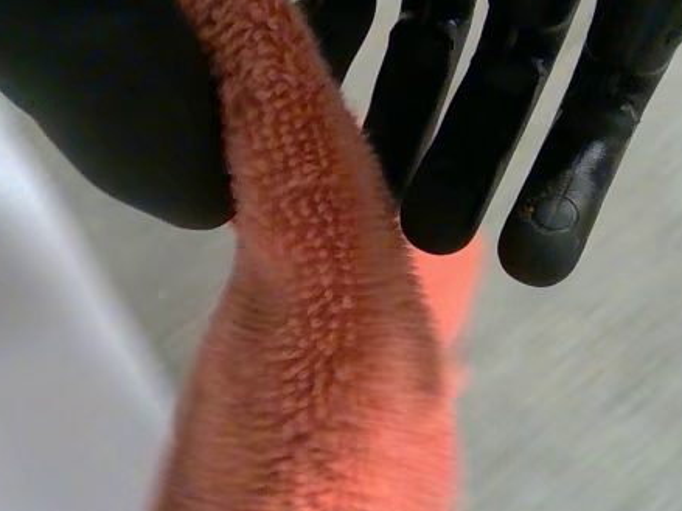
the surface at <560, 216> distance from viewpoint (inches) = 4.5
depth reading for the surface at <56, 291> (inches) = 26.0
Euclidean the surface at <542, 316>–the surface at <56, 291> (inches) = 19.8
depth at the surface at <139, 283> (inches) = 27.7
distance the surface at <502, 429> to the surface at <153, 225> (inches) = 17.4
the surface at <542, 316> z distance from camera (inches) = 22.3
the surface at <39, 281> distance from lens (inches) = 25.3
